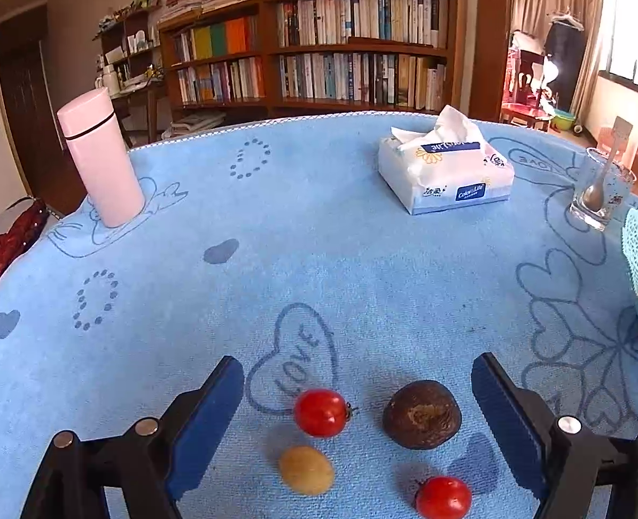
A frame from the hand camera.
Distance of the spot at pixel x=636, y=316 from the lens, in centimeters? 18.4 cm
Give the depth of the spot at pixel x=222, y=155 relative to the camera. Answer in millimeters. 410 mm
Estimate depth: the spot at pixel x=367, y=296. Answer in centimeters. 23.4 cm
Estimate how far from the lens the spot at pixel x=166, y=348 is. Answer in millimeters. 210 mm
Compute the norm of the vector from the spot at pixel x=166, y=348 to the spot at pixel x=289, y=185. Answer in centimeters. 21.5 cm
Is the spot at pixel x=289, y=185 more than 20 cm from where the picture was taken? yes
